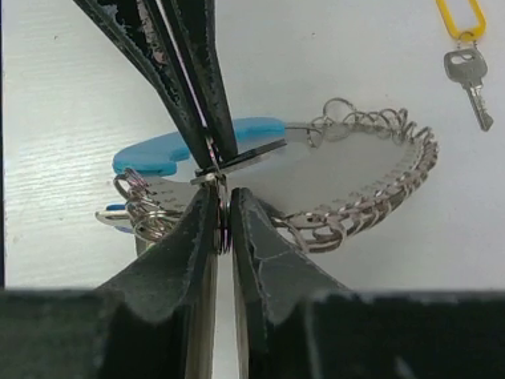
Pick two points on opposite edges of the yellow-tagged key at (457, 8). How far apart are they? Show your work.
Physical size ~ 2.5 cm
Endpoints: (441, 15), (476, 1)
Apparent size = sqrt((476 - 441)**2 + (15 - 1)**2) = 38 px
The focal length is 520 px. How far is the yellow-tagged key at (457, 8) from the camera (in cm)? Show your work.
Depth = focal length * physical size / apparent size = 520 * 2.5 / 38 = 34.2 cm
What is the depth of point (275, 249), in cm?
9.7
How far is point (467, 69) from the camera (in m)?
0.31
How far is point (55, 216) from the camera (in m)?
0.28
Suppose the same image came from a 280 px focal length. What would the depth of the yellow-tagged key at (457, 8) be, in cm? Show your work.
Depth = focal length * physical size / apparent size = 280 * 2.5 / 38 = 18.4 cm
